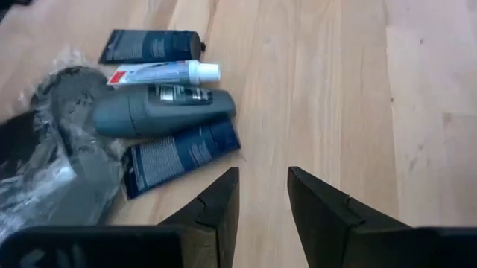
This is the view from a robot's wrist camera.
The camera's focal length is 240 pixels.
In the camera's view, which way, left or right, should the white tube be pushed to move it away from the gripper?
left
To push the grey bottle @ column 161, row 112 off the nearer of the photo's left and right edges, which side of it do I poke, right or left?
right
Which half of a non-mirrored copy of this photo contains the white tube, right or left?
left
If I crop the image to keep only what lies right of the gripper, will the grey bottle @ column 161, row 112 still be in the crop?
no
